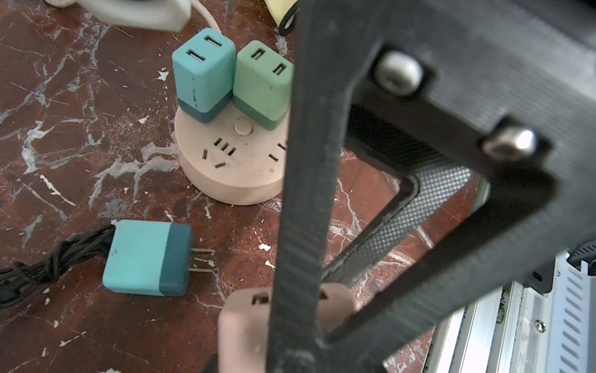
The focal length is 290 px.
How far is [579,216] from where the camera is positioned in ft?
0.154

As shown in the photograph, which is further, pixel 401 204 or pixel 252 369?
pixel 401 204

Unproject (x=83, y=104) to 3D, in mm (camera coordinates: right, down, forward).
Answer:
(-173, -61, 243)

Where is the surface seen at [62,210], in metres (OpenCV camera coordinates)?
(-0.162, 0.016, 0.203)

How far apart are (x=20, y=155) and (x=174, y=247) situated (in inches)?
5.36

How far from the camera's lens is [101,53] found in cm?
27.0

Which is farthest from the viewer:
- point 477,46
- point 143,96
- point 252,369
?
point 143,96

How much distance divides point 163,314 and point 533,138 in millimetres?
209

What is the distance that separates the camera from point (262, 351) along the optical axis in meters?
0.072

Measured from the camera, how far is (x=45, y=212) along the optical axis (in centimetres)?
20.0

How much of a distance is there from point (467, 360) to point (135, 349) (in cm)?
24.2

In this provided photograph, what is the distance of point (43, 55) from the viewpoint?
254mm

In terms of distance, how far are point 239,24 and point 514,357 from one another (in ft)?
1.299

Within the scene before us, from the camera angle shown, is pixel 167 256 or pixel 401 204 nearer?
pixel 401 204

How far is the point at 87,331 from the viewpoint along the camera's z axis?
17.6 centimetres

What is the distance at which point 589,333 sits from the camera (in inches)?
10.37

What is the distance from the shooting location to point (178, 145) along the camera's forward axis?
21.5cm

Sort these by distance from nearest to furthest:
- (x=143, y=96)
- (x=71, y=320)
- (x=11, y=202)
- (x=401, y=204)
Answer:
(x=401, y=204)
(x=71, y=320)
(x=11, y=202)
(x=143, y=96)

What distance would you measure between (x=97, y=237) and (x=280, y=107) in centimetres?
14.5

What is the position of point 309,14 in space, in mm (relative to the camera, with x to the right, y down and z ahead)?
(2, -23, 45)

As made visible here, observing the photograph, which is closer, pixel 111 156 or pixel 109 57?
pixel 111 156

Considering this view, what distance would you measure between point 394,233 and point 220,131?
16.5cm

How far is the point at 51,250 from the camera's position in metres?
0.191
